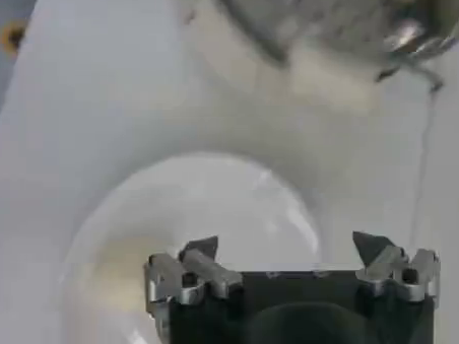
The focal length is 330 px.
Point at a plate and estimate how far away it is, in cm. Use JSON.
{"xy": [199, 214], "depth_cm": 41.4}
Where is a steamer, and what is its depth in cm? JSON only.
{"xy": [352, 21], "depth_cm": 35.0}
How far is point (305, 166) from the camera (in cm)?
48.5
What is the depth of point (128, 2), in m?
0.402
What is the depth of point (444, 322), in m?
0.483
